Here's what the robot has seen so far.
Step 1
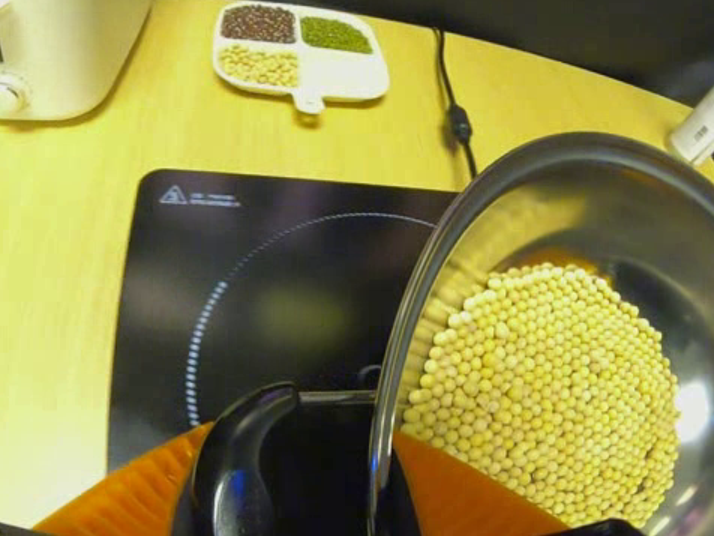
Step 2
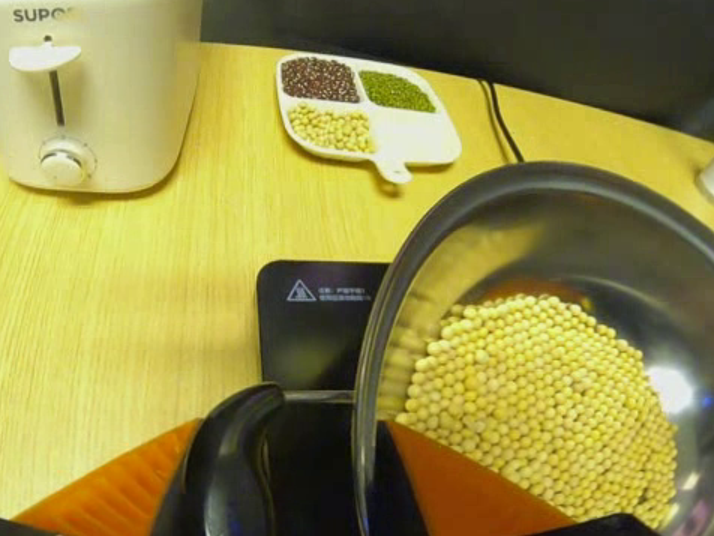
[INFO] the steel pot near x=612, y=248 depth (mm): 231
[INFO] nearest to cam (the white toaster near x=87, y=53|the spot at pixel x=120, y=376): white toaster near x=87, y=53
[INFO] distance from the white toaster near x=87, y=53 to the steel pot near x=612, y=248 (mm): 288
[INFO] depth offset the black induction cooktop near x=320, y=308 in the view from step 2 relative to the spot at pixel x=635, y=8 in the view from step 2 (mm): -188
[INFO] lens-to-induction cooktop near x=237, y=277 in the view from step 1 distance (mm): 241
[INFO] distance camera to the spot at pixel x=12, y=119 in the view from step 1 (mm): 264
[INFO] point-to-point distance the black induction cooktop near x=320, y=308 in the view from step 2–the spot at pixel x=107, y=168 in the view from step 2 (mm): 159
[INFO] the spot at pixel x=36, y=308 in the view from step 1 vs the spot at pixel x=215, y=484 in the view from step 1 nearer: spot at pixel x=215, y=484 in the view from step 1
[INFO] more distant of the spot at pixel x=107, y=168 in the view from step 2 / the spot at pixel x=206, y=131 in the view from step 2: spot at pixel x=206, y=131 in the view from step 2
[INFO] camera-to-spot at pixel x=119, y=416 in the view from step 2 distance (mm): 208
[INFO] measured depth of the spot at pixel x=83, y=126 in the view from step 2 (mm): 220
